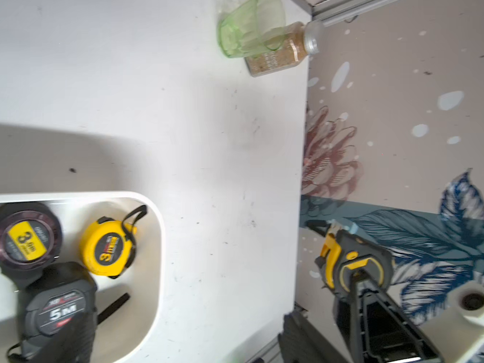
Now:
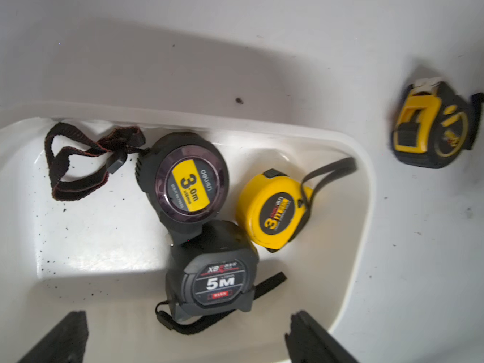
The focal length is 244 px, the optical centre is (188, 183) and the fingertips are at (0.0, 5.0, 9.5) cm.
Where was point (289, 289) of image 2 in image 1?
[132, 305]
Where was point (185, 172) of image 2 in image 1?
[21, 231]
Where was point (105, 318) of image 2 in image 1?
out of view
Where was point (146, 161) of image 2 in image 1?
out of view
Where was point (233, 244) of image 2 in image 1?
[71, 278]
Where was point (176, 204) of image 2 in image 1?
[14, 256]
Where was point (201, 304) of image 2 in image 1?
[47, 334]
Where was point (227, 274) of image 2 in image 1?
[68, 303]
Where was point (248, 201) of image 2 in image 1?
[84, 243]
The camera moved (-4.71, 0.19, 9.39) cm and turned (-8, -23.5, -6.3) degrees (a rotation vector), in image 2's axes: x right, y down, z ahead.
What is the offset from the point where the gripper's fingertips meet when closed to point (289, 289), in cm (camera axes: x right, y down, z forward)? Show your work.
In image 1: (132, 305)
Lens distortion: small
Corrected for the turn = (132, 305) rotated by (8, 23.5, 6.3) degrees = (223, 262)
Disparity in x = 223 - 289 = -66 px
Pixels from centre = 223 - 188 = 35 px
Depth = (focal length · move right - pixels from centre · move ahead) / disparity = (244 · (-4.71) - 35 · 9.39) / (-66) = (-1149.24 - 328.65) / (-66) = -1477.89 / (-66) = 22.4 cm
Right of the camera ≈ 9.3 cm
Down from the camera ≈ 9.2 cm
From the fingertips = (right, down, depth) - fingertips = (9.3, 9.2, 22.4) - (0.0, 5.0, 9.5) = (9.3, 4.2, 12.9) cm
Is that point where the fingertips would close? no
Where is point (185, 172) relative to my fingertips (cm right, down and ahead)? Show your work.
In image 1: (21, 231)
Lens distortion: small
Corrected for the turn = (21, 231) rotated by (8, 23.5, 6.3) degrees = (140, 181)
Disparity in x = 140 - 185 = -45 px
Pixels from centre = 140 - 188 = -48 px
Depth = (focal length · move right - pixels from centre · move ahead) / disparity = (244 · (-4.71) - (-48) · 9.39) / (-45) = (-1149.24 - (-450.72)) / (-45) = -698.52 / (-45) = 15.5 cm
Right of the camera = (x - centre x) · depth / focal length = (185 - 188) · 15.5 / 244 = -0.2 cm
Down from the camera = (y - centre y) · depth / focal length = (172 - 183) · 15.5 / 244 = -0.7 cm
From the fingertips = (right, down, depth) - fingertips = (-0.2, -0.7, 15.5) - (0.0, 5.0, 9.5) = (-0.2, -5.7, 6.0) cm
Is that point where the fingertips would close? no
